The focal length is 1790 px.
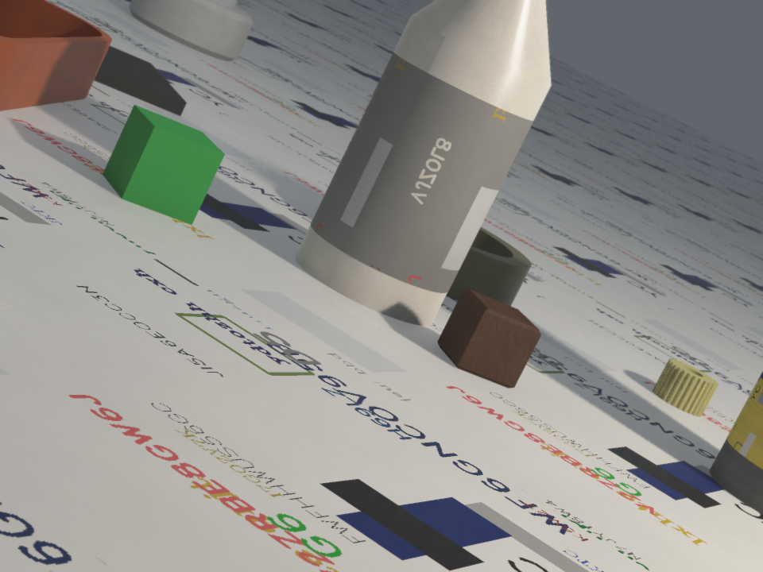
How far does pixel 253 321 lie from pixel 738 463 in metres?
0.21

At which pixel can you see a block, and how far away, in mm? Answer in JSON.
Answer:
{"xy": [489, 338], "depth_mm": 671}

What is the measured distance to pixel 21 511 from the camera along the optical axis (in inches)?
14.11

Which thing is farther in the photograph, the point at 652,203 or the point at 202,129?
the point at 652,203

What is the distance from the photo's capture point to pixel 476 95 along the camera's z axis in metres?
0.69

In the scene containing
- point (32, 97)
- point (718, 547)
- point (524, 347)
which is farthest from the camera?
point (32, 97)

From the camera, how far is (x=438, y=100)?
2.252ft

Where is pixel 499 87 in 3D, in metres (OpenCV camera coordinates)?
(0.045, -0.076, 0.686)

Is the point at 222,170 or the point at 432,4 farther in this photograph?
the point at 222,170

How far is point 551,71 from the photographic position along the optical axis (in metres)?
4.26

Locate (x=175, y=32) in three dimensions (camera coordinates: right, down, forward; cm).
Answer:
(-14.4, -17.6, 124.8)

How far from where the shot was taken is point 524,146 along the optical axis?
70.68 inches

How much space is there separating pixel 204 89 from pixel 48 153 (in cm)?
39.5

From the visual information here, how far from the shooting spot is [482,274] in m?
0.81

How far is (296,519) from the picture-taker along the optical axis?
0.43m

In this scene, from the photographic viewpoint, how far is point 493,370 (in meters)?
0.68

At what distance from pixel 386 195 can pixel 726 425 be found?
0.749 ft

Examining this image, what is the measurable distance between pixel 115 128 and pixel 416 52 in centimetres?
18.4
